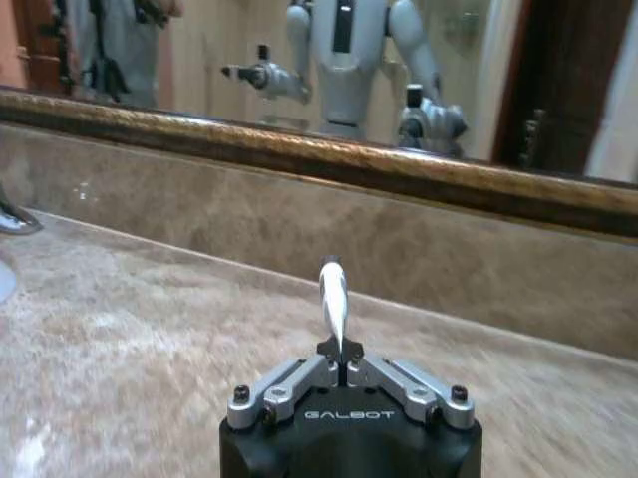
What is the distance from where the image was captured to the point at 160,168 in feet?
1.855

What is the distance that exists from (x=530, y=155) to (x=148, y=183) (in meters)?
1.166

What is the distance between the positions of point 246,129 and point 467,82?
1.769 metres

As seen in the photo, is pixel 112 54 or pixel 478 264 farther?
pixel 112 54

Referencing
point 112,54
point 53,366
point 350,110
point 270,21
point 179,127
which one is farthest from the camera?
point 270,21

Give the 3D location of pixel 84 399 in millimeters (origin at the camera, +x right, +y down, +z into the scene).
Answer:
(-234, 114, 317)

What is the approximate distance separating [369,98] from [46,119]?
88.3 centimetres

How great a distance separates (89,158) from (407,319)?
0.610 meters

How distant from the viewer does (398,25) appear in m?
1.007

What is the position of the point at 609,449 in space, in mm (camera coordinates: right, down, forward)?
(297, 158, 332)

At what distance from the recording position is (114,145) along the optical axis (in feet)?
1.912

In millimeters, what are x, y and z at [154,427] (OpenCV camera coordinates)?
(-157, 128, 301)

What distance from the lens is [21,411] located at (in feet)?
0.990

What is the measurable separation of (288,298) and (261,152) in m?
0.174

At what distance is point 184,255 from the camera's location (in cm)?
57.6

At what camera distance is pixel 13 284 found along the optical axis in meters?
0.461

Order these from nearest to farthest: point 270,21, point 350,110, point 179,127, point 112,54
1. point 179,127
2. point 350,110
3. point 112,54
4. point 270,21

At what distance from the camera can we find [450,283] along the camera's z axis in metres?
0.481

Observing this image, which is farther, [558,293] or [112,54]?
[112,54]

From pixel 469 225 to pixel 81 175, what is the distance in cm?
69.2

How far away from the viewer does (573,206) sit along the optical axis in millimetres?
411

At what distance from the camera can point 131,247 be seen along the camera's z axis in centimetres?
58.0

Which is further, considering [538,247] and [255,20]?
[255,20]
